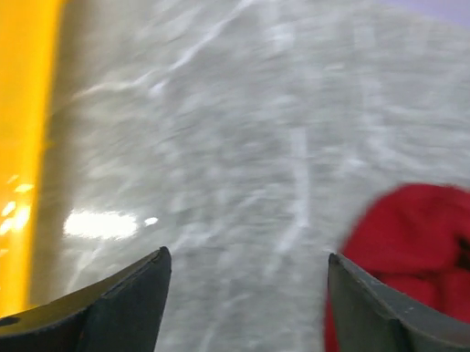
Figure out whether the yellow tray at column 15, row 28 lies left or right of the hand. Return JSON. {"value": "left"}
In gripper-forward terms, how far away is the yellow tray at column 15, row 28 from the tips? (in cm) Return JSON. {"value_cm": 21.1}
